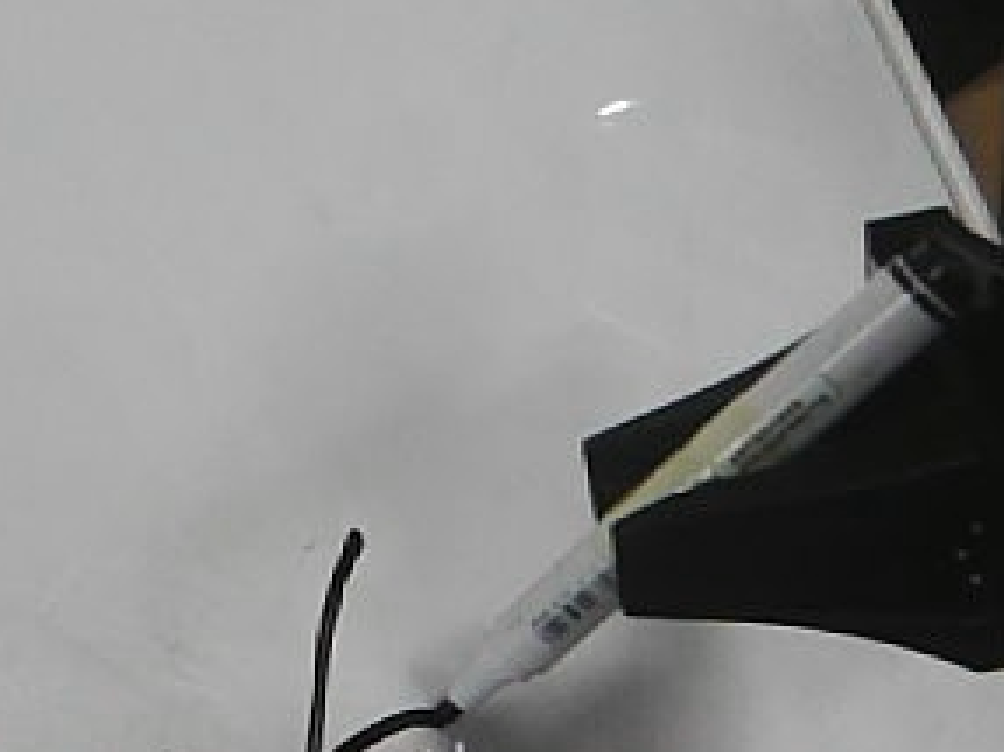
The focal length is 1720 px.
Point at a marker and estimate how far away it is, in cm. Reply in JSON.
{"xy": [890, 320], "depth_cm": 29.9}
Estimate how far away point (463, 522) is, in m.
0.375
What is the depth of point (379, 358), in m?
0.365
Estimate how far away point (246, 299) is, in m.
0.342
